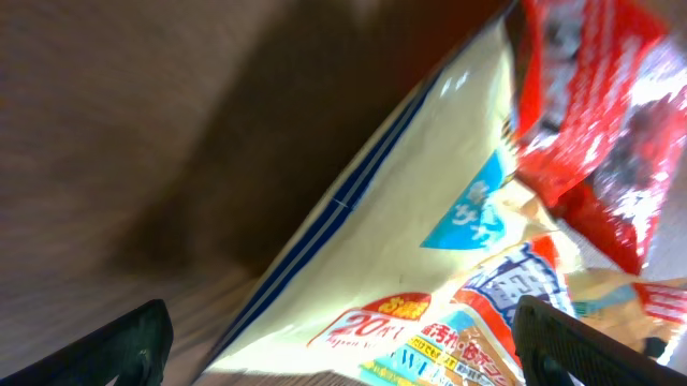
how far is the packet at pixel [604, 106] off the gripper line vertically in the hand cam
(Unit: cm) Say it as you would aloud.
up: four centimetres

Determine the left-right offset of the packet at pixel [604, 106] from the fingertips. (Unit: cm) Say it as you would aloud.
right: twelve centimetres

